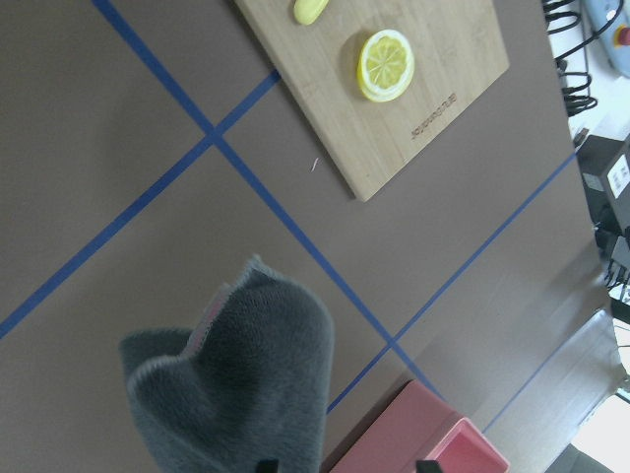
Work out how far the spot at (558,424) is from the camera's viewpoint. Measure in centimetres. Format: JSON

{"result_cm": 107.5}

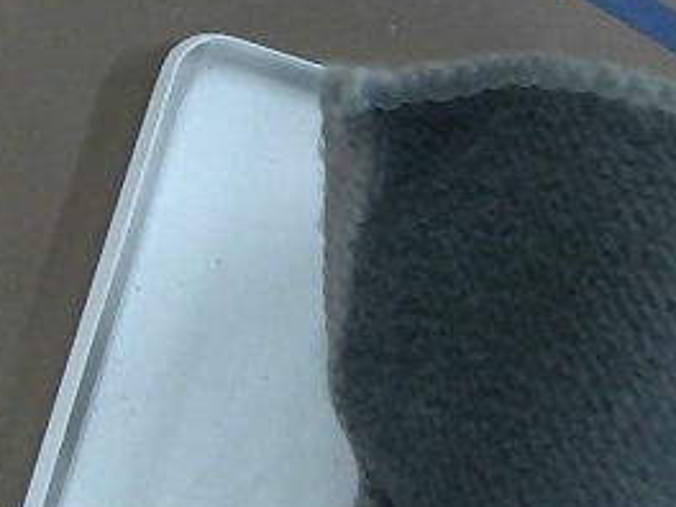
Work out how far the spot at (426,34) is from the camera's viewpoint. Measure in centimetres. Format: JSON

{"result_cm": 27.6}

